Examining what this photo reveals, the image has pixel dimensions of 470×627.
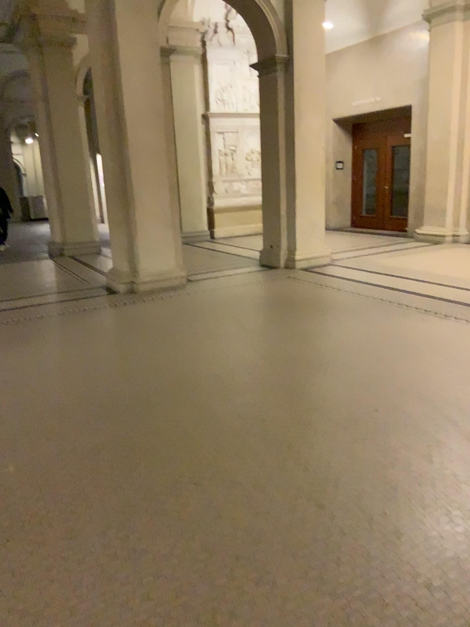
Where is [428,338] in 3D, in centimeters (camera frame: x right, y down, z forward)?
(171, 28, 457)

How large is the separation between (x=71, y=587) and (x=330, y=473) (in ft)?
4.25

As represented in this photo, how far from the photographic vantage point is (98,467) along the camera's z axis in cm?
275

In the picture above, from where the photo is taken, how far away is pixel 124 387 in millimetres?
3783

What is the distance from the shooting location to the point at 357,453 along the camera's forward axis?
9.09 ft

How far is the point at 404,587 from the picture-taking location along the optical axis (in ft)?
6.15

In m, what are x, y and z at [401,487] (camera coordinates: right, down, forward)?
(0.79, 0.85, 2.46)

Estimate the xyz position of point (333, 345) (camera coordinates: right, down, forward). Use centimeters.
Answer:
(85, 33, 450)

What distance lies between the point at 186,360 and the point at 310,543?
2326mm

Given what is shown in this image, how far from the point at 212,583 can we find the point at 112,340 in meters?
3.18

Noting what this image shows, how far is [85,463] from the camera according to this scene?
9.20 ft

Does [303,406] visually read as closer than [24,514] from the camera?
No

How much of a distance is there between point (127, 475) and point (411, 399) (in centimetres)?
187

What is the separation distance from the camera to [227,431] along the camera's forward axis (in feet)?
10.1

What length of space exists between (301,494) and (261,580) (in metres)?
0.56

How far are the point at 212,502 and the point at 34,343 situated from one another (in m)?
3.09

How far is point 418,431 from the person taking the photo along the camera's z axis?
9.75 ft

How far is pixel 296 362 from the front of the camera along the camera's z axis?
414cm

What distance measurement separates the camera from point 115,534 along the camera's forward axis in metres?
2.23
